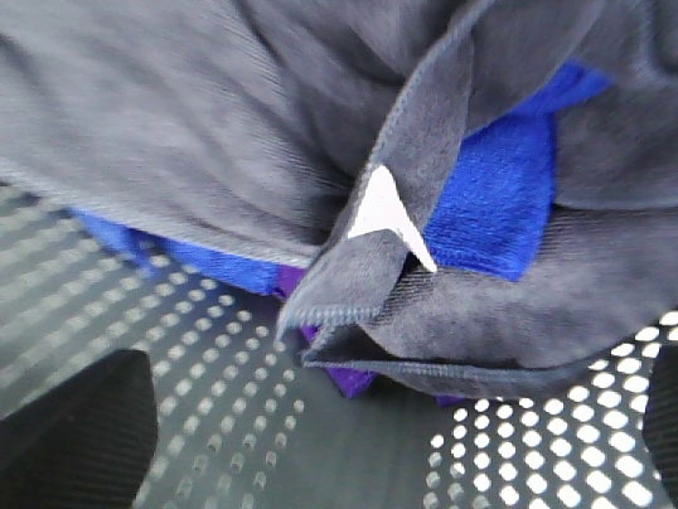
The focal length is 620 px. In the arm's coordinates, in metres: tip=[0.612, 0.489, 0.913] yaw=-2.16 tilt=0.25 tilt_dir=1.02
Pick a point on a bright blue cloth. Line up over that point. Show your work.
Bright blue cloth: at (498, 195)
Spot straight below the gripper: (472, 217)
Offset right in the image ≈ 0.008 m
Offset up in the image ≈ 0.008 m
Image right, in the arm's axes = (cos(yaw), sin(yaw)) = (cos(-2.16), sin(-2.16)) = (-0.556, -0.831)
Image up, in the arm's axes = (-sin(yaw), cos(yaw)) = (0.831, -0.556)
Move = offset right · image right + offset up · image up = 0.008 · (-0.556, -0.831) + 0.008 · (0.831, -0.556) = (0.002, -0.011) m
New position = tip + move = (0.612, 0.489) + (0.002, -0.011) = (0.614, 0.478) m
Length of the move = √(0.002² + (-0.011)²) = 0.011 m
Already lined up (within 0.02 m)? 0.011 < 0.02, so yes
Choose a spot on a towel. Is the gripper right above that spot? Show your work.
Towel: at (228, 106)
Spot straight below the gripper: (472, 217)
Offset right in the image ≈ -0.089 m
Offset up in the image ≈ 0.032 m
Image right, in the arm's axes = (cos(yaw), sin(yaw)) = (cos(-2.16), sin(-2.16)) = (-0.556, -0.831)
Image up, in the arm's axes = (-sin(yaw), cos(yaw)) = (0.831, -0.556)
Move = offset right · image right + offset up · image up = -0.089 · (-0.556, -0.831) + 0.032 · (0.831, -0.556) = (0.076, 0.056) m
New position = tip + move = (0.612, 0.489) + (0.076, 0.056) = (0.688, 0.545) m
Length of the move = √(0.076² + 0.056²) = 0.094 m
Lined up (within 0.02 m)? 0.094 ≥ 0.02, so no
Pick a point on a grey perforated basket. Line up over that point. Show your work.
Grey perforated basket: at (529, 460)
Spot straight below the gripper: (472, 217)
Offset right in the image ≈ 0.028 m
Offset up in the image ≈ -0.078 m
Image right, in the arm's axes = (cos(yaw), sin(yaw)) = (cos(-2.16), sin(-2.16)) = (-0.556, -0.831)
Image up, in the arm's axes = (-sin(yaw), cos(yaw)) = (0.831, -0.556)
Move = offset right · image right + offset up · image up = 0.028 · (-0.556, -0.831) + (-0.078) · (0.831, -0.556) = (-0.080, 0.020) m
New position = tip + move = (0.612, 0.489) + (-0.080, 0.020) = (0.532, 0.509) m
Length of the move = √((-0.080)² + 0.020²) = 0.082 m
Already lined up (within 0.02 m)? 0.082 ≥ 0.02, so no
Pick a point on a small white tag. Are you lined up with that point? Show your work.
Small white tag: at (384, 207)
Spot straight below the gripper: (472, 217)
Offset right in the image ≈ -0.022 m
Offset up in the image ≈ 0.013 m
Image right, in the arm's axes = (cos(yaw), sin(yaw)) = (cos(-2.16), sin(-2.16)) = (-0.556, -0.831)
Image up, in the arm's axes = (-sin(yaw), cos(yaw)) = (0.831, -0.556)
Move = offset right · image right + offset up · image up = -0.022 · (-0.556, -0.831) + 0.013 · (0.831, -0.556) = (0.023, 0.011) m
New position = tip + move = (0.612, 0.489) + (0.023, 0.011) = (0.635, 0.500) m
Length of the move = √(0.023² + 0.011²) = 0.025 m
Lined up (within 0.02 m)? 0.025 ≥ 0.02, so no
